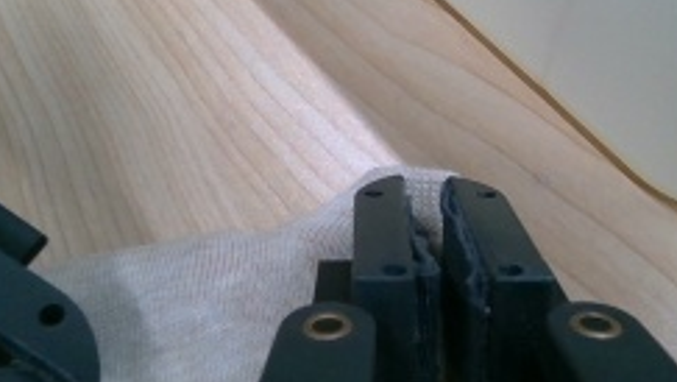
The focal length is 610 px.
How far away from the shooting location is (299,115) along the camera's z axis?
15.1 centimetres

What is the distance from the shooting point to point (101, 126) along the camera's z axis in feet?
0.496

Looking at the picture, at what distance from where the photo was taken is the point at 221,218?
13.6 centimetres

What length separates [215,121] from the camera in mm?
151

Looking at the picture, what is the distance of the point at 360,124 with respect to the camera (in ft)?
0.490

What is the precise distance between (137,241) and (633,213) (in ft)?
0.363

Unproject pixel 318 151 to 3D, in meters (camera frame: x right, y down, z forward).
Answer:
(-0.004, -0.009, 0.145)

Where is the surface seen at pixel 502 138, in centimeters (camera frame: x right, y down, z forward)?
(4.0, -1.3, 14.6)

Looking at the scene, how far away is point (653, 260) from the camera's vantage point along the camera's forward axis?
12.8 centimetres

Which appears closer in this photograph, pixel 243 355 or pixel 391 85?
pixel 243 355

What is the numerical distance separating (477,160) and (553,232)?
0.024 meters

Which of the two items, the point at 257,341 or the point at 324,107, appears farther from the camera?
the point at 324,107

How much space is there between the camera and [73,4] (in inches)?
6.87

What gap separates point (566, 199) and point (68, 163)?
116 millimetres

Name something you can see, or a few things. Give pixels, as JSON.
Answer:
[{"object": "cloth", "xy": [201, 283]}]

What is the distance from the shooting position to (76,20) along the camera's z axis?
171 millimetres

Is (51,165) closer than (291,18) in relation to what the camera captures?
Yes
